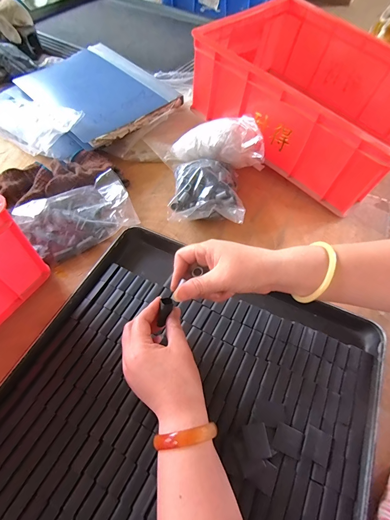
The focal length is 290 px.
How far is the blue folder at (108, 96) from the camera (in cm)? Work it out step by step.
Edge pixels: (14, 80), (182, 101)
True size ≈ 36.1 cm
Apparent size = √((182 - 14)² + (101 - 80)²) = 169 px
Distance from the camera = focal length × true size / apparent size = 290 × 36.1 / 169 = 61.9 cm
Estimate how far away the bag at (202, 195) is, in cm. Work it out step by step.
Edge pixels: (168, 207), (244, 207)
True size ≈ 12.9 cm
Apparent size = 244 - 168 = 76 px
Distance from the camera = focal length × true size / apparent size = 290 × 12.9 / 76 = 49.2 cm
